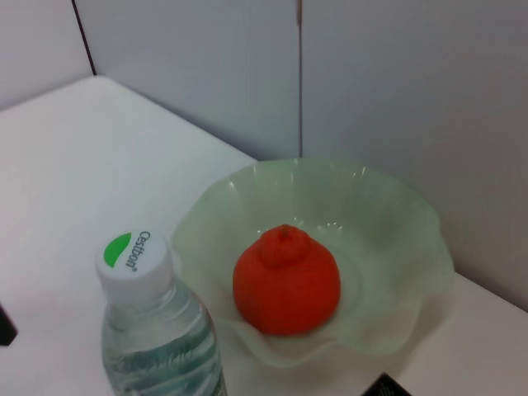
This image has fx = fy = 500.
Question: With col = int(2 * x / width), which index would the white cap located at (134,263) get, column 0 or column 1?
Answer: column 0

Question: Suppose a robot must pull the pale green fruit plate located at (378,228), not push it, so it ends up further off-centre in the image. Which side of the pale green fruit plate located at (378,228) should the gripper hold, right or left?
Answer: right

Question: Is it true that the part of the pale green fruit plate located at (378,228) is anywhere but the left half of the image?
Answer: yes

